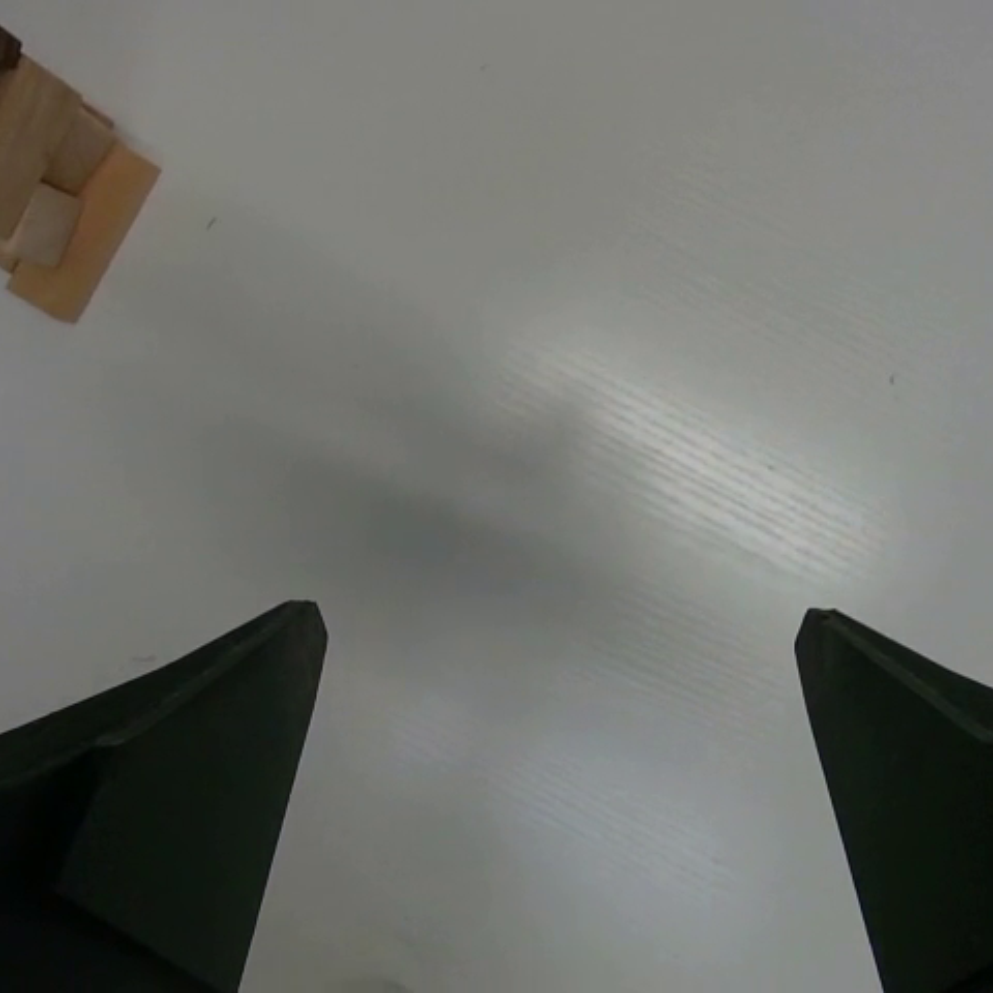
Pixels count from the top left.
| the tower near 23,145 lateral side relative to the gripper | Left. |
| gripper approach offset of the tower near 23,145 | 19.3 cm. |
